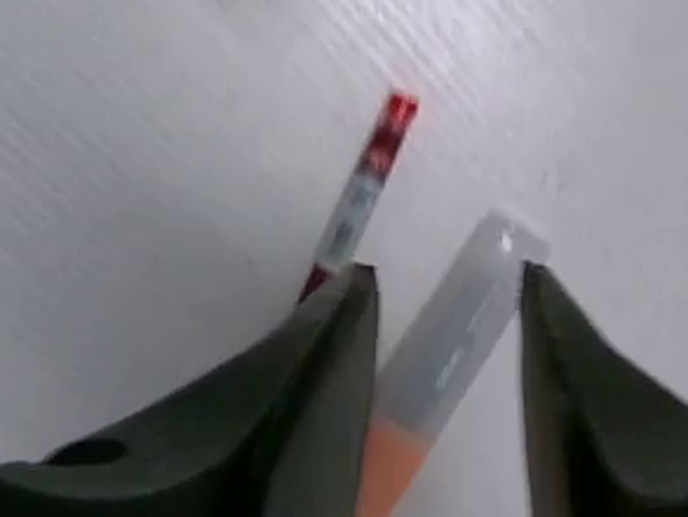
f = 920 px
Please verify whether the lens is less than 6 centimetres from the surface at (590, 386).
Nope.
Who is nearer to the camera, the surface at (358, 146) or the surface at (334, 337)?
surface at (334, 337)
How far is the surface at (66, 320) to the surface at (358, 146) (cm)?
10.2
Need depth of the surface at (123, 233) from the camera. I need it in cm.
29.1
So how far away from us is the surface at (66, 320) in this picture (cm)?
29.5
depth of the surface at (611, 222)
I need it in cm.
29.7
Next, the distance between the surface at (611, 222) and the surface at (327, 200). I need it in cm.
9.4
